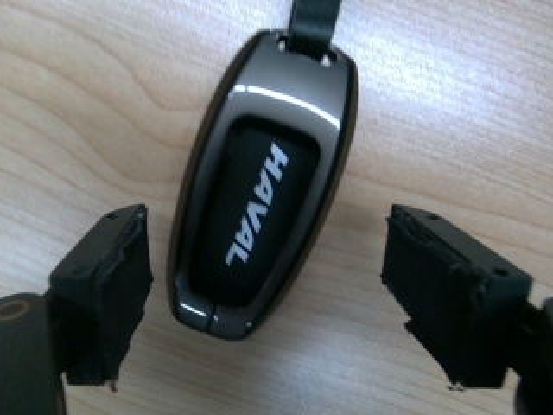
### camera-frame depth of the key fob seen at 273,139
10.7 centimetres or so.

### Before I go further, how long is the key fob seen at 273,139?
It comes to about 8.3 centimetres.

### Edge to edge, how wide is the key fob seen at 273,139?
Just about 4.0 centimetres.

